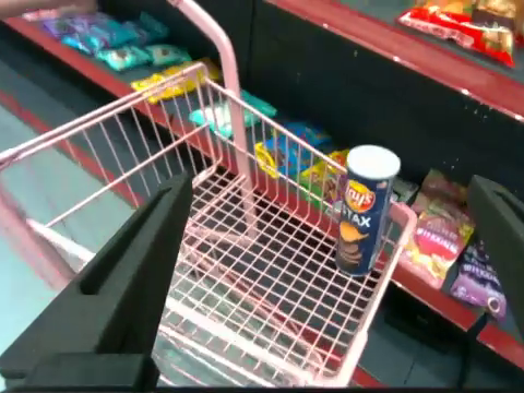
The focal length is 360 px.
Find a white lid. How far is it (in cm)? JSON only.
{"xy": [372, 159], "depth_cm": 46.8}
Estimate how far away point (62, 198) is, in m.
1.374
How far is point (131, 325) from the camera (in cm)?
8.2
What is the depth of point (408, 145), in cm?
90.7
